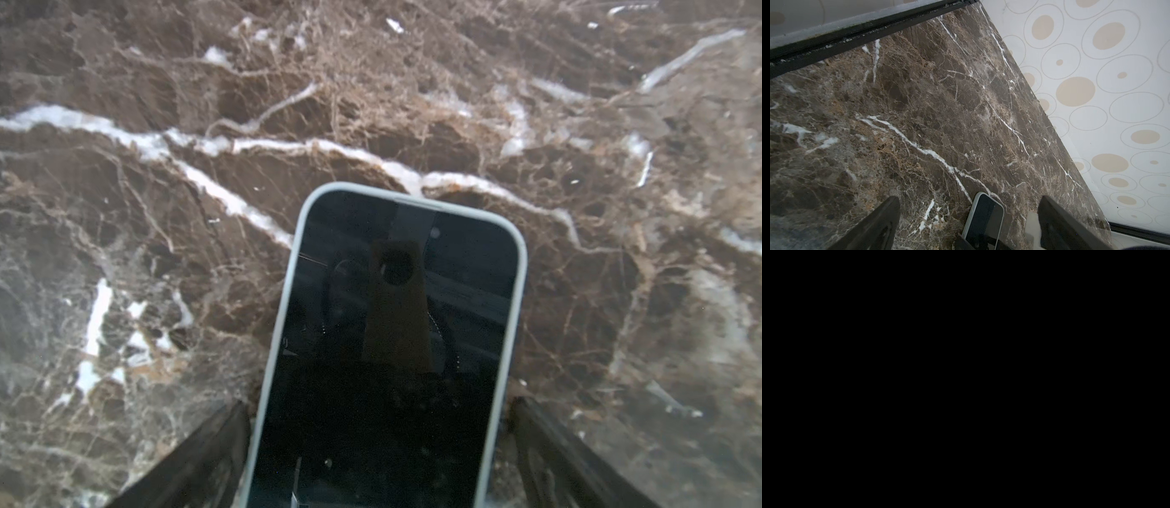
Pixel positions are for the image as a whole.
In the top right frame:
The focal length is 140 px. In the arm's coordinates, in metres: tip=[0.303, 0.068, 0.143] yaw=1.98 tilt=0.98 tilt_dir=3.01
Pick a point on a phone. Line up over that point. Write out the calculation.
Phone: pixel (986, 216)
Going straight down, the gripper lands at: (910, 188)
Gap right in the image ≈ 0.134 m
Gap up in the image ≈ -0.048 m
Image right, in the arm's axes = (cos(yaw), sin(yaw)) = (cos(1.98), sin(1.98)) = (-0.398, 0.917)
Image up, in the arm's axes = (-sin(yaw), cos(yaw)) = (-0.917, -0.398)
Move = gap right × image right + gap up × image up = 0.134 × (-0.398, 0.917) + (-0.048) × (-0.917, -0.398) = (-0.009, 0.142) m
Goal = tip + move = (0.303, 0.068) + (-0.009, 0.142) = (0.294, 0.210) m
Length of the move = √((-0.009)² + 0.142²) = 0.142 m
Already lined up (within 0.02 m)? 0.142 ≥ 0.02, so no
